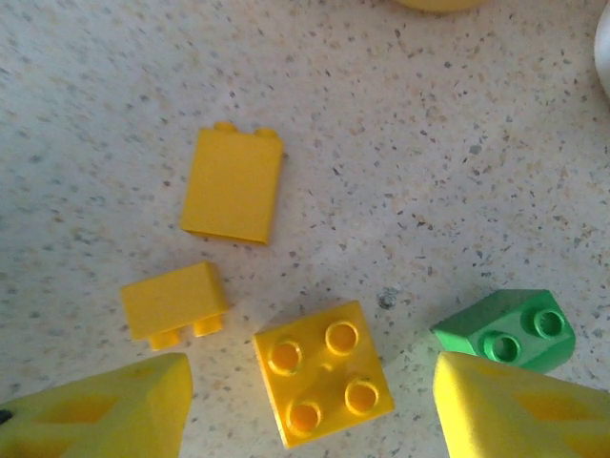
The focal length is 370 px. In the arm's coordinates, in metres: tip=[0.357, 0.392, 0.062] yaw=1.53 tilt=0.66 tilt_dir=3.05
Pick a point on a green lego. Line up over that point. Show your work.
Green lego: at (518, 328)
Where the gripper would land: (310, 365)
Offset right in the image ≈ 0.065 m
Offset up in the image ≈ 0.009 m
Image right, in the arm's axes = (cos(yaw), sin(yaw)) = (cos(1.53), sin(1.53)) = (0.041, 0.999)
Image up, in the arm's axes = (-sin(yaw), cos(yaw)) = (-0.999, 0.041)
Move = offset right · image right + offset up · image up = 0.065 · (0.041, 0.999) + 0.009 · (-0.999, 0.041) = (-0.006, 0.065) m
New position = tip + move = (0.357, 0.392) + (-0.006, 0.065) = (0.351, 0.457) m
Distance to move = √((-0.006)² + 0.065²) = 0.065 m
Lined up before moving (within 0.02 m)? 0.065 ≥ 0.02, so no
